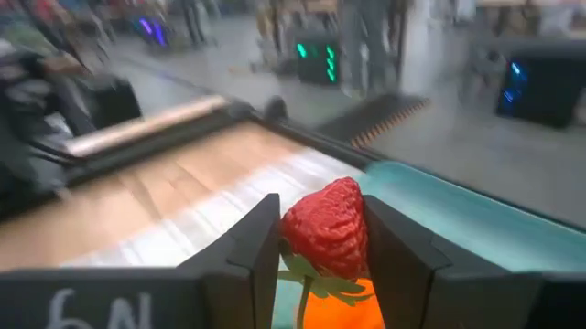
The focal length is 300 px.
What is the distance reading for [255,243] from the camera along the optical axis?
0.225 feet

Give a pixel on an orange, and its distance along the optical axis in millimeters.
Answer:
(334, 306), 200 millimeters

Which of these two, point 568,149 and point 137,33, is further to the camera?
point 137,33

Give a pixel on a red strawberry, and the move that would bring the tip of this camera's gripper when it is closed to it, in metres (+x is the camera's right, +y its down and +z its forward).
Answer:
(326,228), offset (0.001, 0.003, -0.012)

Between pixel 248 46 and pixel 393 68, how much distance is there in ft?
8.686

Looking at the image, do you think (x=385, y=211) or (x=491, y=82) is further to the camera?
(x=491, y=82)

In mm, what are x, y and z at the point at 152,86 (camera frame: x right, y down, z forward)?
(-1673, -904, 3539)

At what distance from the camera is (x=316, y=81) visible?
3415 millimetres

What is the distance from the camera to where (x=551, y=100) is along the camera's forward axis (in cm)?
216.8

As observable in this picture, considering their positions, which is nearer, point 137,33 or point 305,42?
point 305,42

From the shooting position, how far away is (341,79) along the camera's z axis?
336.4 centimetres

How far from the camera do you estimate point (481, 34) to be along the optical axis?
2854 mm

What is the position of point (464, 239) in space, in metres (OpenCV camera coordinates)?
(0.146, 0.066, 0.248)

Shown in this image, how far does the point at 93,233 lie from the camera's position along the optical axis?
1.085ft

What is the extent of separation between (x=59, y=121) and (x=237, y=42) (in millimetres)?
5326

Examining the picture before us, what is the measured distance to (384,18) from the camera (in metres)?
2.830

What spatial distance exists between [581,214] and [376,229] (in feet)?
6.545

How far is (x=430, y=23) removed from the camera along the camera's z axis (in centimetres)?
425.8

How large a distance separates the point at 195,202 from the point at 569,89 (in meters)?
2.748
